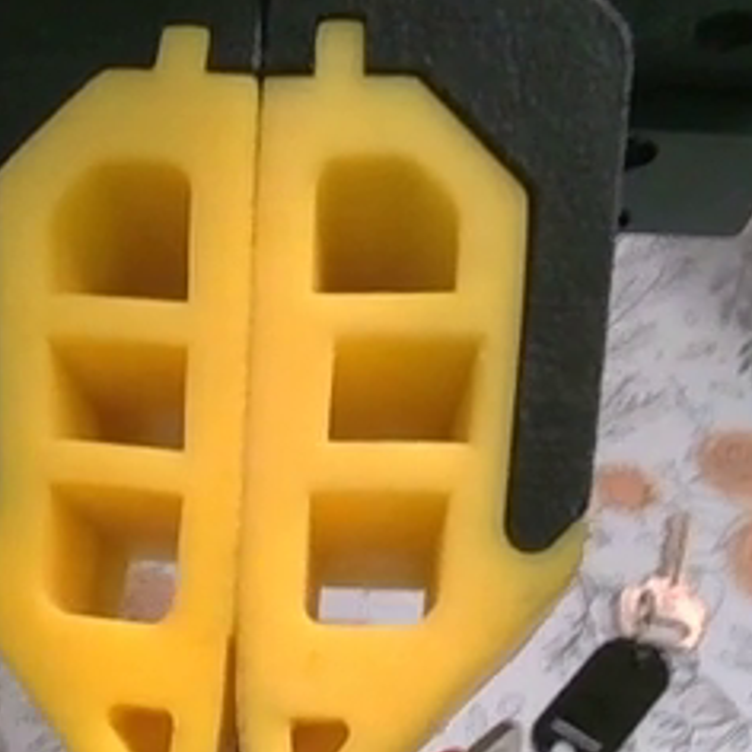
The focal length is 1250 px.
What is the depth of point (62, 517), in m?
0.098
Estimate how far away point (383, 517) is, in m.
0.096
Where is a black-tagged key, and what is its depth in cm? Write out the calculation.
Location: (613, 693)
Endpoints: (572, 681), (633, 732)
Span in pixels = √((633 − 572)² + (732 − 681)²) = 80 px
Actual span ≈ 2.1 cm
Depth = focal length × actual span / span in pixels = 1250 × 2.1 / 80 = 32.8 cm
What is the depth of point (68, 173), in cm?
9.3
